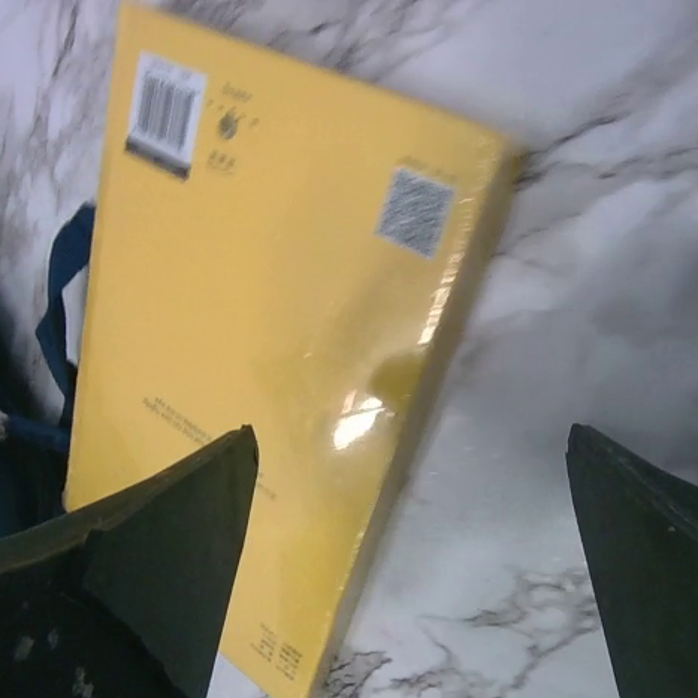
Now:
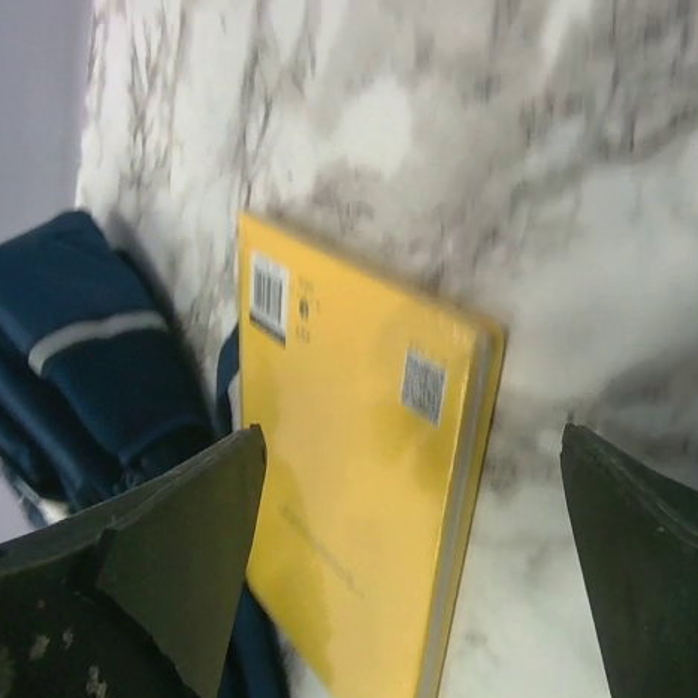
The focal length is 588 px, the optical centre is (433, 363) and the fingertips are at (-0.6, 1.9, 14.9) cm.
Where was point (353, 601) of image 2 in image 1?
[260, 502]
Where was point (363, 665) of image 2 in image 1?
[269, 581]
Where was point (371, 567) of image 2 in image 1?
[291, 460]
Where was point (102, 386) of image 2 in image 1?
out of view
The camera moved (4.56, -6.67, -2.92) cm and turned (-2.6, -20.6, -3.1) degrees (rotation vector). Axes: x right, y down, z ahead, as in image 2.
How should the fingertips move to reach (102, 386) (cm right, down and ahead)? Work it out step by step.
Match in image 1: out of view, so can't triangulate
Estimated depth ~ 32.3 cm
Right of the camera ~ -18.4 cm
Down from the camera ~ 1.3 cm
Offset = (right, down, depth) - fingertips = (-18.4, 1.3, 32.3) - (-0.6, 1.9, 14.9) = (-17.8, -0.6, 17.4) cm
Between the fingers? no
